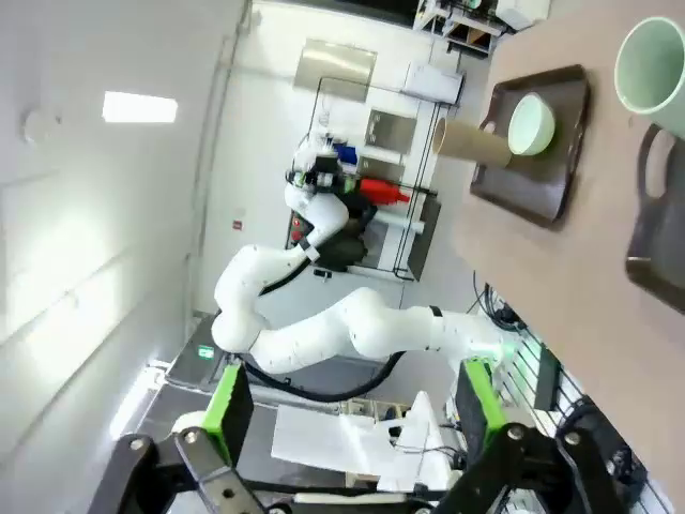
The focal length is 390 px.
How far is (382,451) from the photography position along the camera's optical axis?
102.5 cm

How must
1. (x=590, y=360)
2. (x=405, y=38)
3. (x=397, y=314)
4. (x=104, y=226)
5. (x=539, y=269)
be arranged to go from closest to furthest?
(x=590, y=360) < (x=539, y=269) < (x=397, y=314) < (x=104, y=226) < (x=405, y=38)

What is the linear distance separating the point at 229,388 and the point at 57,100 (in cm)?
220.5

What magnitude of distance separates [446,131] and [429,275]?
3091mm

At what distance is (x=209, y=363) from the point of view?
4133mm

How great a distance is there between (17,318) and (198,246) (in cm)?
302.5

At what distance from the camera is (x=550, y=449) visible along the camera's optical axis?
0.089 metres

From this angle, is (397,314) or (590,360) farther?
(397,314)

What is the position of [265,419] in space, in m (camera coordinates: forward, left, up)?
(3.361, 0.756, -1.425)

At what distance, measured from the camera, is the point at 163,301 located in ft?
11.560

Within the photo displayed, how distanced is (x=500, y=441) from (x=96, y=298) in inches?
113.08

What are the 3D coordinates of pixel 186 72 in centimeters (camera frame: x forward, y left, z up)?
(290.5, 140.2, 168.3)

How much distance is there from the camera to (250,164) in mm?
4101

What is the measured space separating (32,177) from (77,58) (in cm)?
69.4

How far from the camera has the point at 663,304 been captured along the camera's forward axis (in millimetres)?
325

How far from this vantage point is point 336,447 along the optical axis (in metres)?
1.046

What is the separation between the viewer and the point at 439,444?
1024 millimetres

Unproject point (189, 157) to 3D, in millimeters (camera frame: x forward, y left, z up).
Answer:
(3523, 1553, 1058)

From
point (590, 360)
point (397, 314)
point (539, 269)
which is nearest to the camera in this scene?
point (590, 360)

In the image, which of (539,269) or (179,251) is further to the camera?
(179,251)

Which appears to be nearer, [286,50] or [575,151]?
[575,151]

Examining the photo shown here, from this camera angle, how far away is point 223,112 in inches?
153.90

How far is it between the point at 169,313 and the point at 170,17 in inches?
110.23
